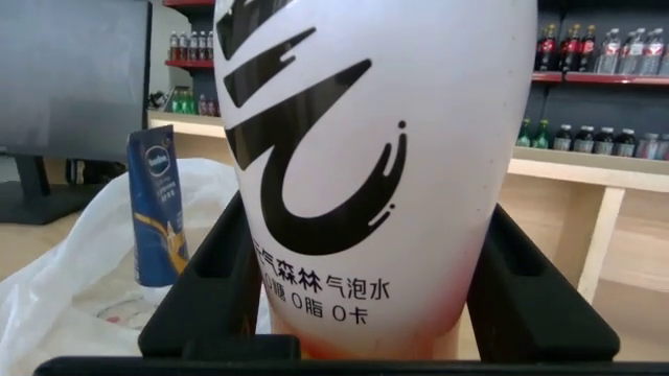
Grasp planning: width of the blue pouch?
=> 54 mm
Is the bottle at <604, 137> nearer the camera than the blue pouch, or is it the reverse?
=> the blue pouch
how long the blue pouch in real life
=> 170 mm
